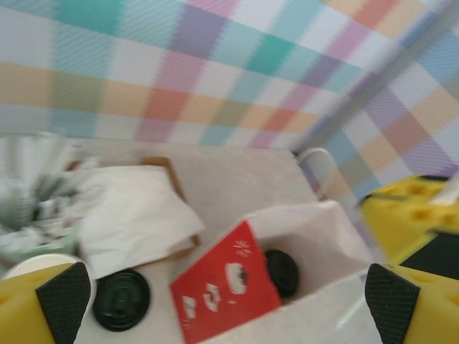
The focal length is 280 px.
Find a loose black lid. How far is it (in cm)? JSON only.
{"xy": [122, 299], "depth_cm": 45.2}
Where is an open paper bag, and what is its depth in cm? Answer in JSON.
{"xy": [323, 232], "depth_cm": 49.2}
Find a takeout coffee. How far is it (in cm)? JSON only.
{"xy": [281, 272], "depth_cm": 50.1}
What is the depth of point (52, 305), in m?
0.08
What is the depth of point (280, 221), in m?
0.46
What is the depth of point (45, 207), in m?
0.30
